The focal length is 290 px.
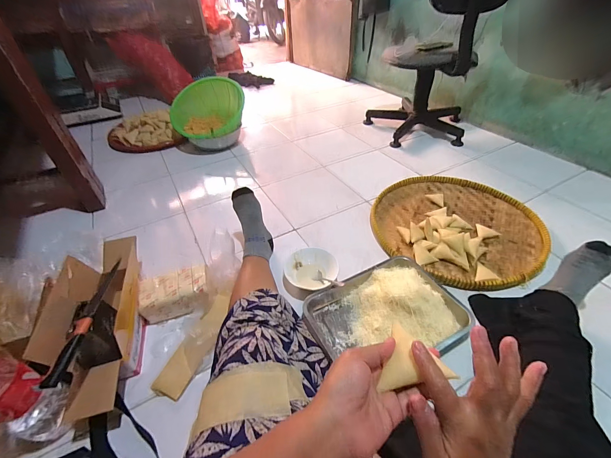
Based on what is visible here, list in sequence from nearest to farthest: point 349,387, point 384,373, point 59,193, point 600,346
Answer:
point 349,387 < point 384,373 < point 600,346 < point 59,193

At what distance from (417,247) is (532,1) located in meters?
1.15

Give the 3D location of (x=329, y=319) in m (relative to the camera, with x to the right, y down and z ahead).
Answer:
(0.060, 0.226, 0.721)

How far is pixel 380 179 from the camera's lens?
119.2cm

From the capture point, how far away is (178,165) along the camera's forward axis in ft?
4.34

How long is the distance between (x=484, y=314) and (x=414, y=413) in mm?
622

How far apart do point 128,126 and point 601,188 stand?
2.10 m

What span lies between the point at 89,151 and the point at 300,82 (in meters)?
1.49

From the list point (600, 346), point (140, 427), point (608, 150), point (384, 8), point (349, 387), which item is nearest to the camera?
point (349, 387)

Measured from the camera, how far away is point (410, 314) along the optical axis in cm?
67.2

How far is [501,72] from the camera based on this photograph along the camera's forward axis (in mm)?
1348

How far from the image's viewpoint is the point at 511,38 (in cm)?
125.4

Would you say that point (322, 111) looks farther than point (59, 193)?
Yes

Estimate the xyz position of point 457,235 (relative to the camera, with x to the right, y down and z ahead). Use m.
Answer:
(0.452, 0.018, 0.854)

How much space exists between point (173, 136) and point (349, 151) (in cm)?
87.5

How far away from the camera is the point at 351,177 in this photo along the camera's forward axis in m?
1.22

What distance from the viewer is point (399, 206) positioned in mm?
1036

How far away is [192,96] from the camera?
1.39 metres

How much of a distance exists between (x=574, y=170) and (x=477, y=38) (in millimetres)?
769

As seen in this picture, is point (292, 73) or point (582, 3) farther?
point (292, 73)

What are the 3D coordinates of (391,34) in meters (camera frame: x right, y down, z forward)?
(0.535, -1.220, 1.800)

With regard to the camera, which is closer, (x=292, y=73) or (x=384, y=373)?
(x=384, y=373)

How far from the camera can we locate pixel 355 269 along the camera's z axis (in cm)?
84.4
